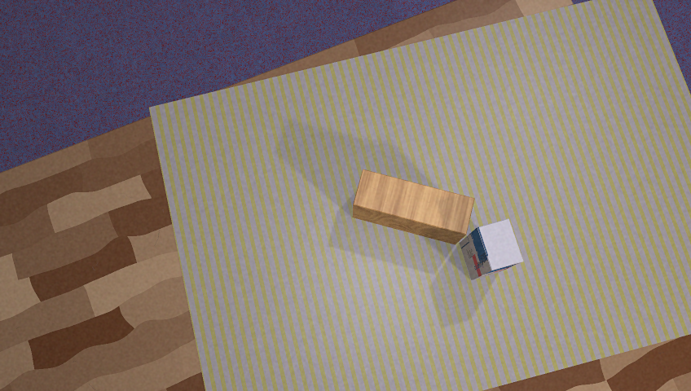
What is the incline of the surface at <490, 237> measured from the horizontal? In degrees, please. 0 degrees
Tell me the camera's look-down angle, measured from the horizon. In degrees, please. 77 degrees
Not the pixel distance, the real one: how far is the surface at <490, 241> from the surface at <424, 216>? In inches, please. 3.1 inches
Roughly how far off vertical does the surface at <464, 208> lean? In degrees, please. 90 degrees
